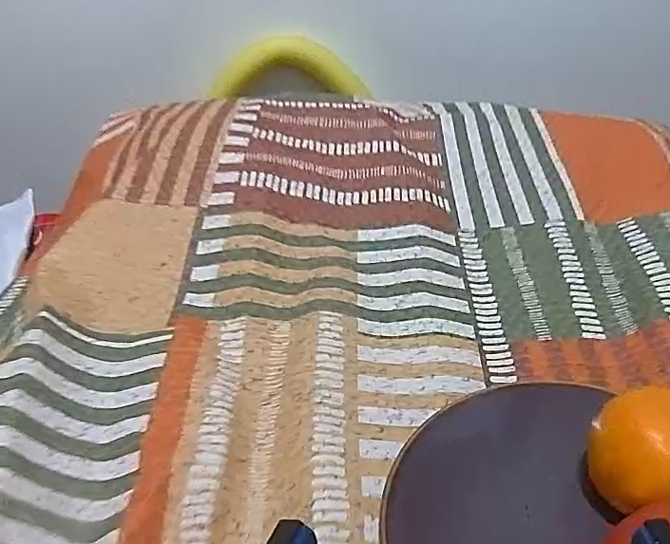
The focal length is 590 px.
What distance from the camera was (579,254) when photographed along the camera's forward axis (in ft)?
1.353

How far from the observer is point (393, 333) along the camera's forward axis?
1.172 ft

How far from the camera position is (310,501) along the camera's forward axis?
0.249 metres

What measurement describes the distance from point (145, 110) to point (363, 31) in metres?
0.738

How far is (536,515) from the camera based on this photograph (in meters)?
0.236

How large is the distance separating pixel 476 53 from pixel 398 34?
179 mm

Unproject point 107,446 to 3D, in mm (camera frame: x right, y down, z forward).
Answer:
(-122, 83, 279)

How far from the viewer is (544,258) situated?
412 mm

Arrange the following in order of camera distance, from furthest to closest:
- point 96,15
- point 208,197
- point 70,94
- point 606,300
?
1. point 70,94
2. point 96,15
3. point 208,197
4. point 606,300

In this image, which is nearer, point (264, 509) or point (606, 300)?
point (264, 509)

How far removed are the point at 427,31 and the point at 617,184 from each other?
863 mm

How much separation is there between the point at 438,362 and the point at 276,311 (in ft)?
0.355

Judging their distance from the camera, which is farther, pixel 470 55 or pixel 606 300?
pixel 470 55

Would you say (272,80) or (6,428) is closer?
(6,428)

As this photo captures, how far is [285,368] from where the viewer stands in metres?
0.330

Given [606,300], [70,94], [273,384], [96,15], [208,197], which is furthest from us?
[70,94]

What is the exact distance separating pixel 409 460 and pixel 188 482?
10.5 centimetres

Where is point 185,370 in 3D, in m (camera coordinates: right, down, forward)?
(-0.086, 0.052, 0.323)

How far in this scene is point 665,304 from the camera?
0.352 meters

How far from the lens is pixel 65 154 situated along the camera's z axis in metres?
1.302

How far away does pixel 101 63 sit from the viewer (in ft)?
3.912

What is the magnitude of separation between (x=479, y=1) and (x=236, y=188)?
0.954 metres

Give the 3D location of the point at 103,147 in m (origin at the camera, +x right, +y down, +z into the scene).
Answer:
(-0.247, -0.136, 0.574)
